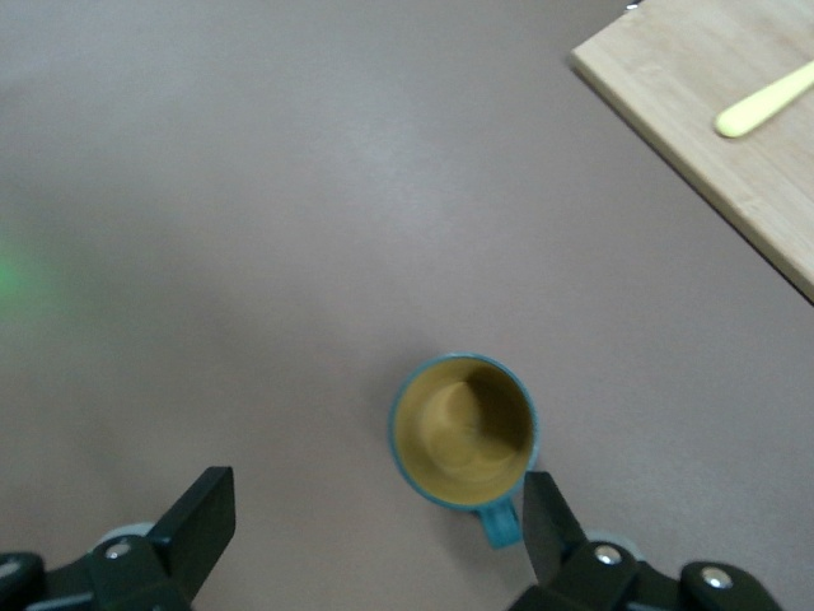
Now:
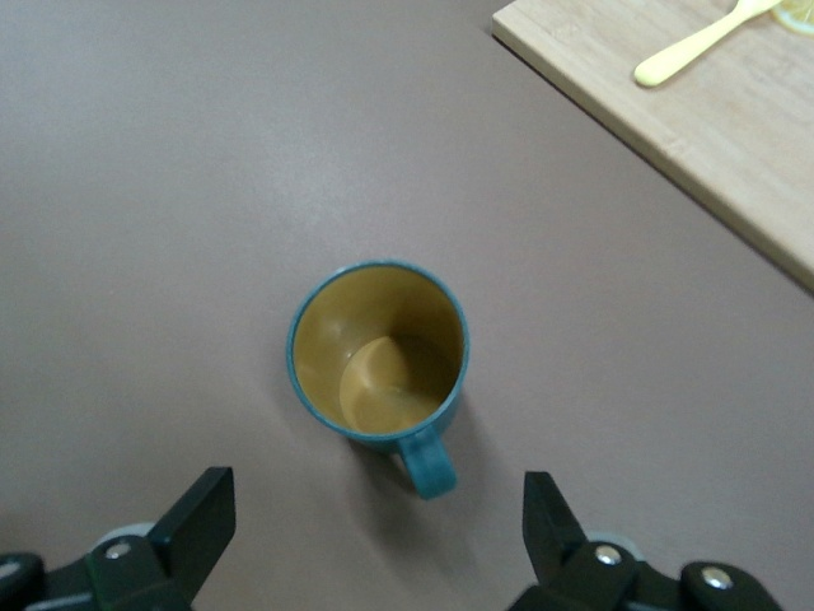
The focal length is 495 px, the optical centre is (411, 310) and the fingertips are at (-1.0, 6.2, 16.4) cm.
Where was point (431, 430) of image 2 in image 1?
[505, 502]
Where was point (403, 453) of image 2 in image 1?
[482, 519]
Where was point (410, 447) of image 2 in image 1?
[488, 515]
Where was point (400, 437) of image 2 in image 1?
[480, 509]
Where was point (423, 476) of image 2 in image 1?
[496, 537]
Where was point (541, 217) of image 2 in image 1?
[610, 268]
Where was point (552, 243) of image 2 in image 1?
[619, 296]
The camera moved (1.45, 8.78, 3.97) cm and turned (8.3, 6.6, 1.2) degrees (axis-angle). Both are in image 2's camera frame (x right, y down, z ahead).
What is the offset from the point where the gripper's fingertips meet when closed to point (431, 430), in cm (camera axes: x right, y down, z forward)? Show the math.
Same point in image 1: (505, 502)
Lens distortion: small
Corrected for the turn = (505, 502) rotated by (-8.3, -6.6, -1.2) degrees = (456, 585)
Parallax in y = 585 − 430 = 155 px
Pixels from centre = 585 − 310 = 275 px
Depth = (focal length × move down − pixels from centre × move ahead) / parallax = (495 × 8.78 − 275 × 3.97) / 155 = (4346.1 − 1091.75) / 155 = 3254.35 / 155 = 21.0 cm
Right of the camera = (x − centre x) × depth / focal length = (431 − 411) × 21.0 / 495 = 0.8 cm
Down from the camera = (y − centre y) × depth / focal length = (430 − 310) × 21.0 / 495 = 5.1 cm
From the fingertips = (right, down, depth) − fingertips = (0.8, 5.1, 21.0) − (-1.0, 6.2, 16.4) = (1.8, -1.1, 4.6) cm
Between the fingers? no
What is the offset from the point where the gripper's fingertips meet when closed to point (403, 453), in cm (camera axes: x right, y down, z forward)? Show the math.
Same point in image 1: (482, 519)
Lens distortion: small
Corrected for the turn = (482, 519) rotated by (-8.3, -6.6, -1.2) degrees = (433, 606)
Parallax in y = 606 − 453 = 153 px
Pixels from centre = 606 − 310 = 296 px
Depth = (focal length × move down − pixels from centre × move ahead) / parallax = (495 × 8.78 − 296 × 3.97) / 153 = (4346.1 − 1175.12) / 153 = 3170.98 / 153 = 20.7 cm
Right of the camera = (x − centre x) × depth / focal length = (403 − 411) × 20.7 / 495 = -0.3 cm
Down from the camera = (y − centre y) × depth / focal length = (453 − 310) × 20.7 / 495 = 6.0 cm
From the fingertips = (right, down, depth) − fingertips = (-0.3, 6.0, 20.7) − (-1.0, 6.2, 16.4) = (0.7, -0.2, 4.3) cm
Between the fingers? no
